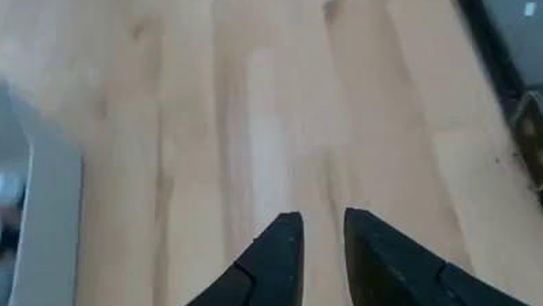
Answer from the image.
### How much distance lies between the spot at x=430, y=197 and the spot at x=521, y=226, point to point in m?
about 0.05 meters

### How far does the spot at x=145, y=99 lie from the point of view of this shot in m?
about 0.35 meters

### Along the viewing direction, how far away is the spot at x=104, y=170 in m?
about 0.33 meters

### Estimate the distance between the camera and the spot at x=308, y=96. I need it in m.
about 0.31 meters

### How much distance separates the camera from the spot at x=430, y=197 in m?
about 0.25 meters

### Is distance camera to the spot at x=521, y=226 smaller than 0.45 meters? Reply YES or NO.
YES

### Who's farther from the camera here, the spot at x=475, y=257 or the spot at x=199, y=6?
the spot at x=199, y=6

